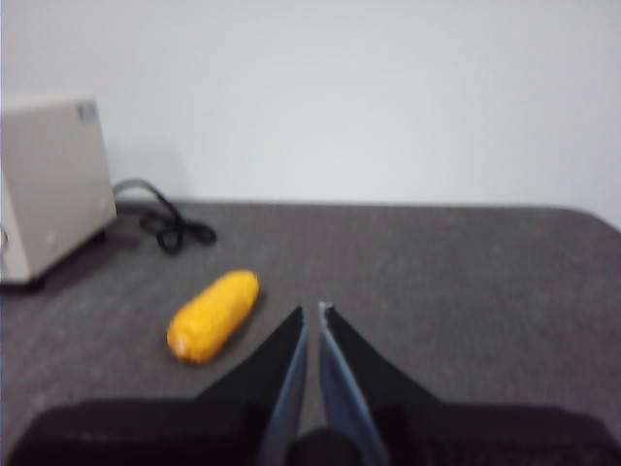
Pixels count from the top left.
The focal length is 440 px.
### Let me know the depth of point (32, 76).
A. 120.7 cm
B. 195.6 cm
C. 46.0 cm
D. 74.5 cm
D

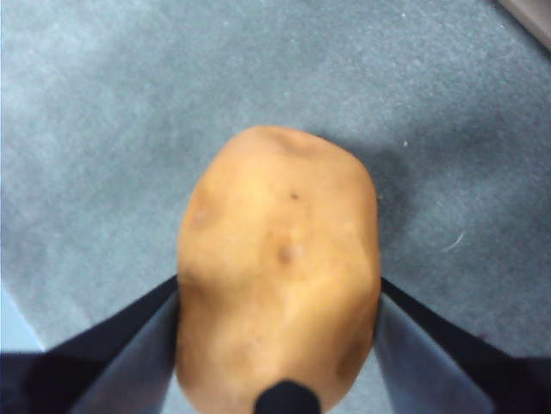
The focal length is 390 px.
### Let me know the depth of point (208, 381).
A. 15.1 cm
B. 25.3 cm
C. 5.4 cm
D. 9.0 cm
D

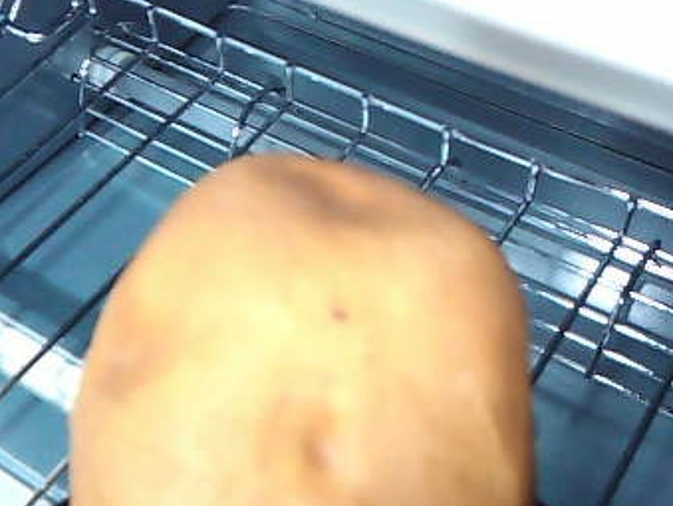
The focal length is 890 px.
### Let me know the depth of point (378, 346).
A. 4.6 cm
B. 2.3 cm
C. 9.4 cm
C

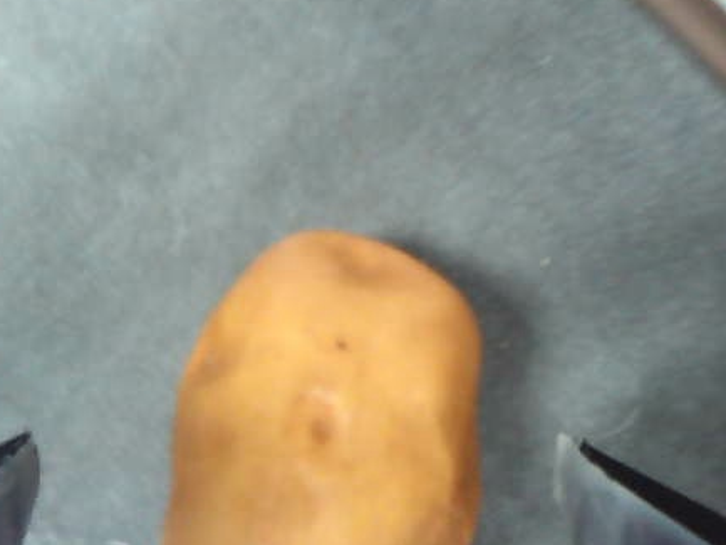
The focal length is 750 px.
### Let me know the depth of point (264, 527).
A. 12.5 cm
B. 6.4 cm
A

